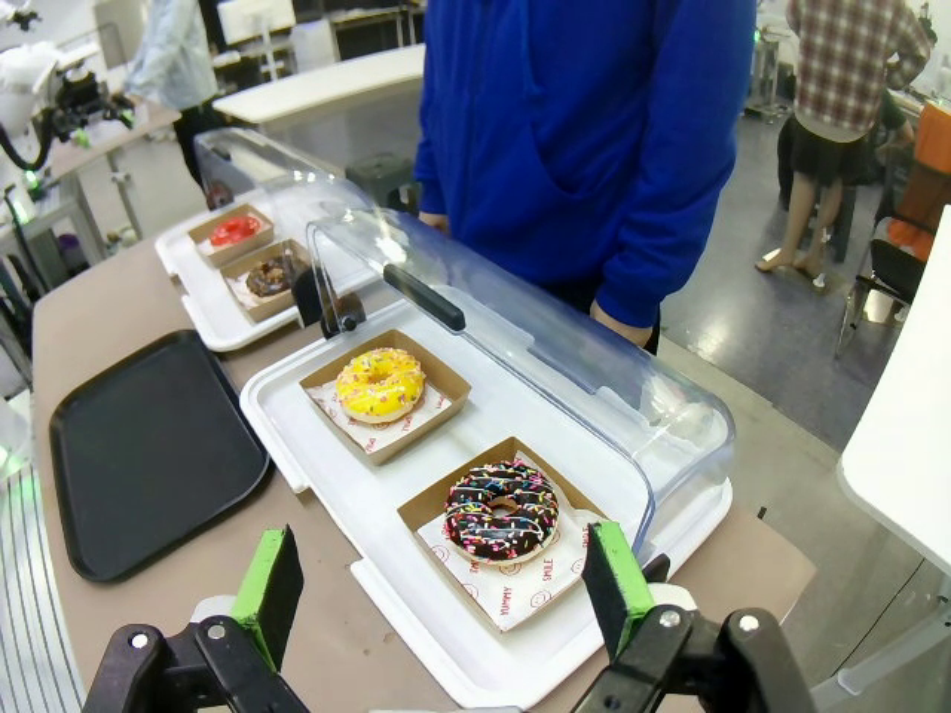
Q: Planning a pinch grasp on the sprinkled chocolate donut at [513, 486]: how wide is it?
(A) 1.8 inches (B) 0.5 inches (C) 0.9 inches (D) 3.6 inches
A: D
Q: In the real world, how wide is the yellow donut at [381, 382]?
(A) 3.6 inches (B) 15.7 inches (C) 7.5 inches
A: A
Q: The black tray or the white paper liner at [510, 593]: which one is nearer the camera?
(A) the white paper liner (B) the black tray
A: A
